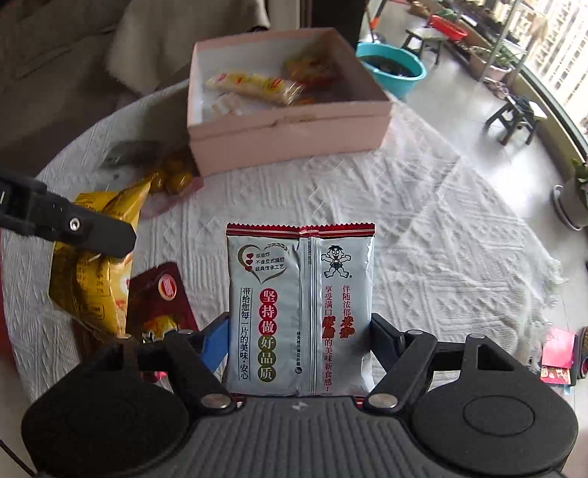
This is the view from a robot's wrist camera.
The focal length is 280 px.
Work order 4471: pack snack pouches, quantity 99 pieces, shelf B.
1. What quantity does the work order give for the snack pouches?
The work order gives a quantity of 99 pieces.
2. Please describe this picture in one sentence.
A black gripper with blue pads holds a silver and red snack packet with Chinese writing above a table covered in a white cloth, with an open pink box and other snack packets nearby.
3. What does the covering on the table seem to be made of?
White textured fabric
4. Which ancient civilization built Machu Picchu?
The Inca
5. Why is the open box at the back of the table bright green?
The open box isn't green; it is pale pink.
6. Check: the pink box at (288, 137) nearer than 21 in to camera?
yep
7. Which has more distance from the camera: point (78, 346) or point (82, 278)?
point (78, 346)
